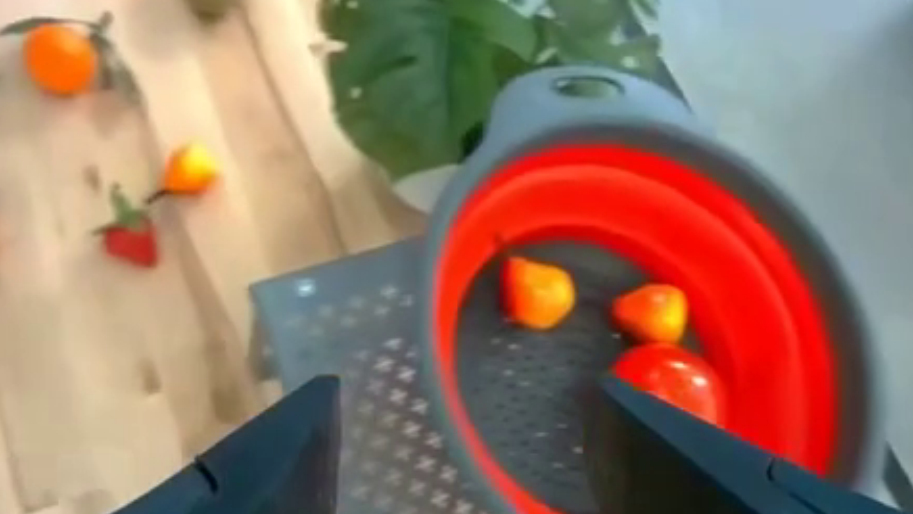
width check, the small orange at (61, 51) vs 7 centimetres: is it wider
no
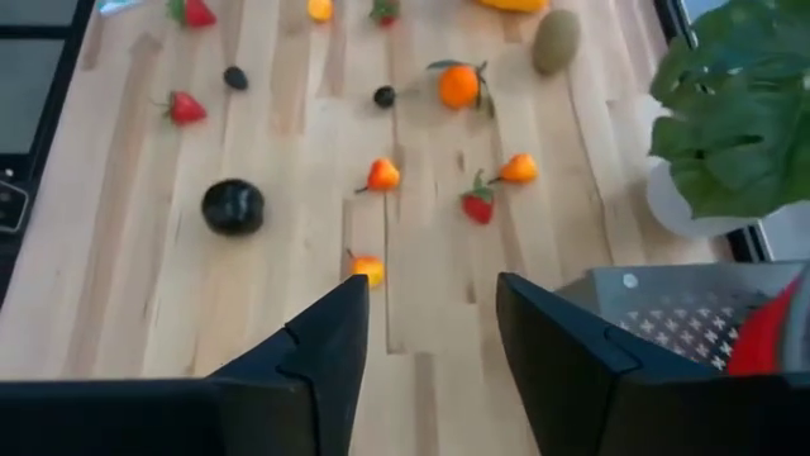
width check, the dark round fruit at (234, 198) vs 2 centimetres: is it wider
yes
